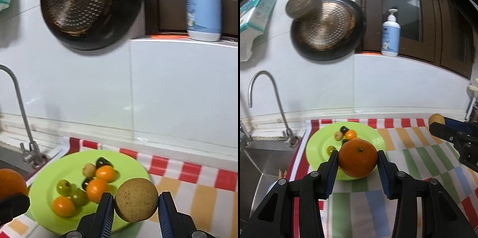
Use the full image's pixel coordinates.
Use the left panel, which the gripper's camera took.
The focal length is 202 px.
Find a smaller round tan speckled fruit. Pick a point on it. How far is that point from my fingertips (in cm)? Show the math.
Where the fingertips would meet: pixel (137, 199), depth ~ 12.9 cm
Smaller round tan speckled fruit: pixel (137, 199), depth ~ 11.1 cm
Forward = object depth - fingertip depth = 11.1 - 12.9 = -1.8 cm
Right of the fingertips ~ -0.1 cm
Down from the fingertips ~ -0.5 cm
Distance = sqrt(forward**2 + right**2 + down**2) = sqrt((-1.8)**2 + (-0.1)**2 + (-0.5)**2) = 1.9 cm
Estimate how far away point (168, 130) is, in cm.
39.4
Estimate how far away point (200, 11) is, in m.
0.26
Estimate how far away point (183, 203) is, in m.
0.33
